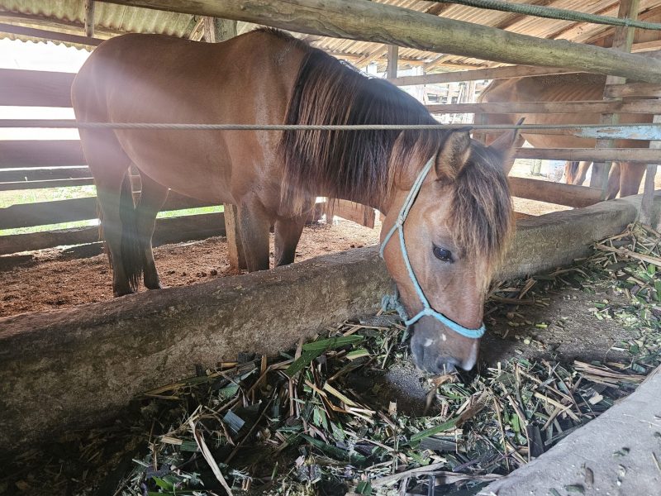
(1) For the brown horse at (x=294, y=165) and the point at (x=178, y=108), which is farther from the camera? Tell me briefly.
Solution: The point at (x=178, y=108), I'd say.
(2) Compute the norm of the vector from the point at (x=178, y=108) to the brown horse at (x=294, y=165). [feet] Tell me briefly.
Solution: About 2.2 feet, straight-line.
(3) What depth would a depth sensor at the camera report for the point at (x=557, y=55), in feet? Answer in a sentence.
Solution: The camera is 4.4 feet from the point at (x=557, y=55).
